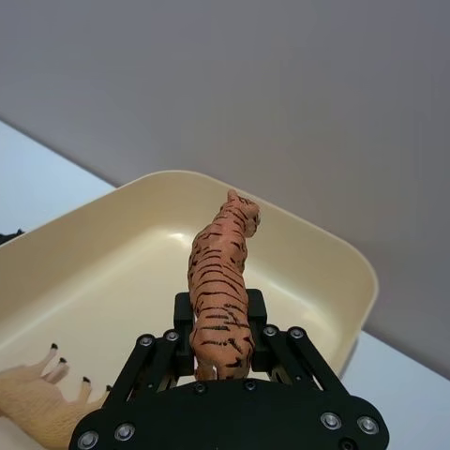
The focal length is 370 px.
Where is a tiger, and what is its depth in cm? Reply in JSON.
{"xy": [222, 344], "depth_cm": 14.1}
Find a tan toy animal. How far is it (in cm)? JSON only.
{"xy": [22, 394], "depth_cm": 24.5}
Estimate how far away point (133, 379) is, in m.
0.134
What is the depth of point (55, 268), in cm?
32.6
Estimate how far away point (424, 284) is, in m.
0.288
